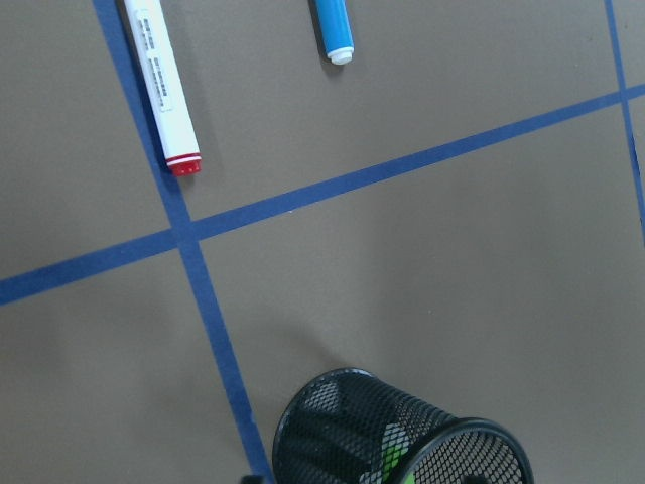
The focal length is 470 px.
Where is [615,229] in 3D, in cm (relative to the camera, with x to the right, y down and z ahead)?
(25.1, -0.9, 39.9)

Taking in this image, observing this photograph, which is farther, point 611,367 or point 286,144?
point 611,367

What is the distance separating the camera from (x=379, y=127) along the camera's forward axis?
280mm

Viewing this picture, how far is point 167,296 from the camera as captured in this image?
22.2 cm

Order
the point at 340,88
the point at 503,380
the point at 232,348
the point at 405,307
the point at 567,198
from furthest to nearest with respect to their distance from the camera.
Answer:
the point at 567,198 → the point at 503,380 → the point at 405,307 → the point at 340,88 → the point at 232,348

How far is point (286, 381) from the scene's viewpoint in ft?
0.829

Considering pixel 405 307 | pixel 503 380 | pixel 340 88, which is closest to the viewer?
pixel 340 88

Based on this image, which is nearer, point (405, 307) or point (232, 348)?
point (232, 348)

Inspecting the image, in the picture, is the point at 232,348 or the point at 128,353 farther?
the point at 232,348

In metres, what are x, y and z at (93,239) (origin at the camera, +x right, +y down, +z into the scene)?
(-0.102, 0.000, 0.206)

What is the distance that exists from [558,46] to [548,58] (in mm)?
16

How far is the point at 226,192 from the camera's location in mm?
235

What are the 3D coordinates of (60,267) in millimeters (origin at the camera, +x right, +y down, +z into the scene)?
(-113, 12, 201)

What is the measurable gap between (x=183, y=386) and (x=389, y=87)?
0.205m

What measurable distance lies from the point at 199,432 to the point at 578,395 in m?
0.310

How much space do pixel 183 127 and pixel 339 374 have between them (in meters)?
0.157

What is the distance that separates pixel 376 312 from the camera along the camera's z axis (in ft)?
0.921

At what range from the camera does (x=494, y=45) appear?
0.325 meters

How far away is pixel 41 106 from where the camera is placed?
0.196m

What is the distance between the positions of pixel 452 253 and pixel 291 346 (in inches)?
4.98

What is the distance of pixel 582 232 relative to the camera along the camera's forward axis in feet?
1.235

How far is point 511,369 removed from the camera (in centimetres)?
33.9

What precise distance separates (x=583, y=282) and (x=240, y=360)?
0.291 metres
